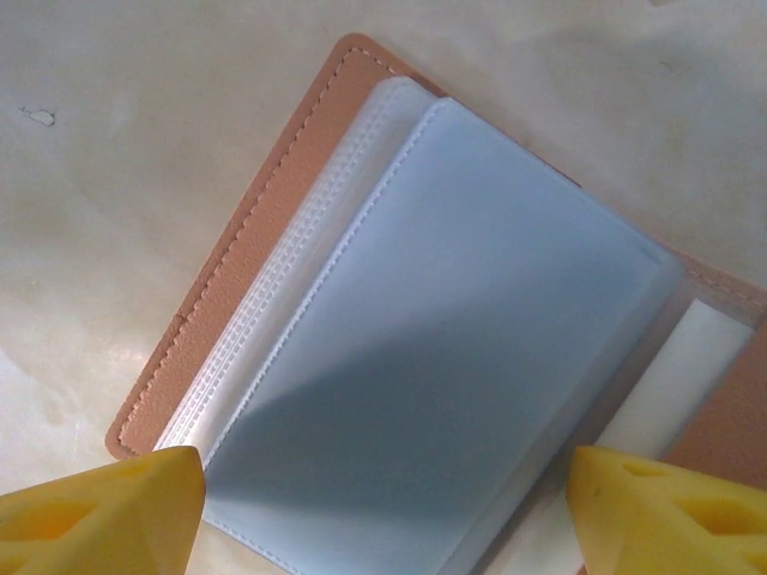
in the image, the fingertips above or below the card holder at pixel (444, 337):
below
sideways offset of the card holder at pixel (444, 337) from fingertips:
right by 0.01 metres
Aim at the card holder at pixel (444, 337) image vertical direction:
up
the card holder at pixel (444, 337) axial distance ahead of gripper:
0.01 metres
